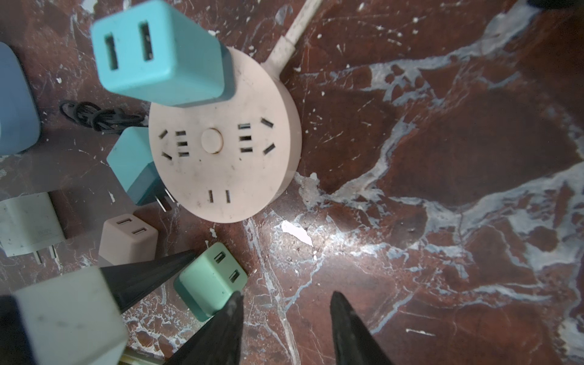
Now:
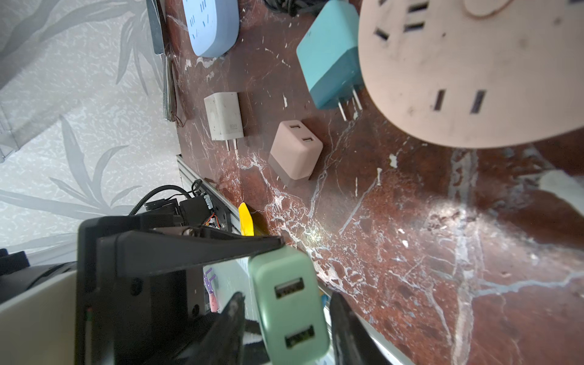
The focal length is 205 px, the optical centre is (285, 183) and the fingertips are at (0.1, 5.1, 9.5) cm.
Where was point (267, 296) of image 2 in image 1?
out of view
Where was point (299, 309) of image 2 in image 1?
out of view
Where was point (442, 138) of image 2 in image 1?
[220, 219]
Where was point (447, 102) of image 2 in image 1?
[215, 197]
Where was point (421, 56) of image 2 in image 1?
[193, 171]
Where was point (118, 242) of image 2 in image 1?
out of view
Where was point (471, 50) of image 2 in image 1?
[215, 169]
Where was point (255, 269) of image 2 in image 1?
out of view
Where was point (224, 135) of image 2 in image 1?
[28, 247]
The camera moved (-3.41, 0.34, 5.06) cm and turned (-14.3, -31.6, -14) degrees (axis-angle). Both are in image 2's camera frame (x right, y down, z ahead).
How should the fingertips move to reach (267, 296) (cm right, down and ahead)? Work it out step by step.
Same point in image 1: out of view, so can't triangulate
Estimated depth: about 8.2 cm
Right of the camera: about -0.7 cm
Down from the camera: about 4.2 cm
Offset = (right, down, depth) - fingertips = (-0.7, 4.2, 8.2) - (0.1, 5.1, 9.5) = (-0.8, -0.9, -1.3) cm
Between the fingers? maybe
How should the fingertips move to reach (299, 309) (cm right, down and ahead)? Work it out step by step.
Same point in image 1: out of view, so can't triangulate
Estimated depth: about 8.3 cm
Right of the camera: about 0.6 cm
Down from the camera: about 4.8 cm
Offset = (right, down, depth) - fingertips = (0.6, 4.8, 8.3) - (0.1, 5.1, 9.5) = (0.5, -0.3, -1.2) cm
Between the fingers? yes
